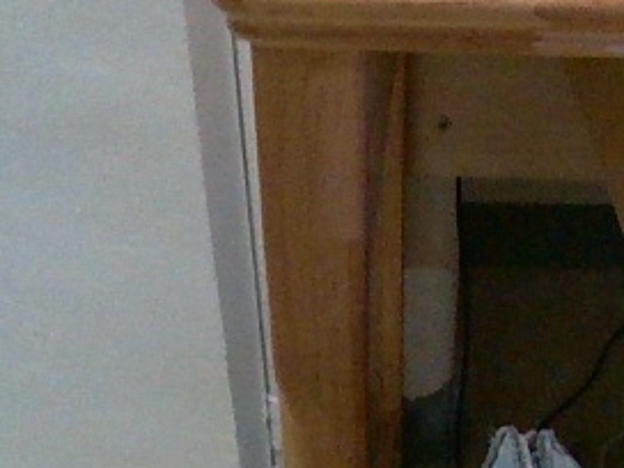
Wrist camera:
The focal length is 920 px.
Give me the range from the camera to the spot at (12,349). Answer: About 760 millimetres.
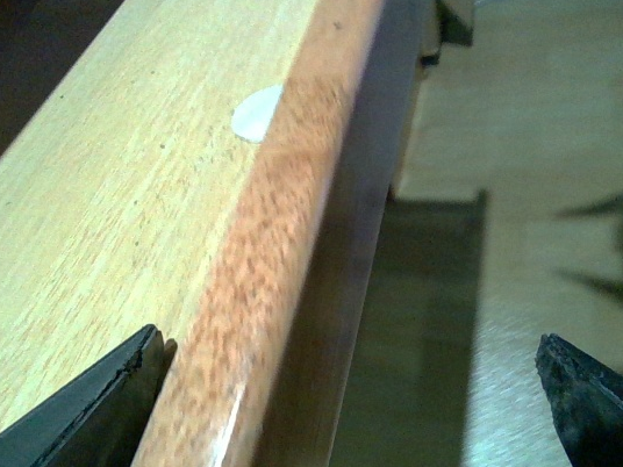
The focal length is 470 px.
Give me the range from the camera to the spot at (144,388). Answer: About 89 millimetres.
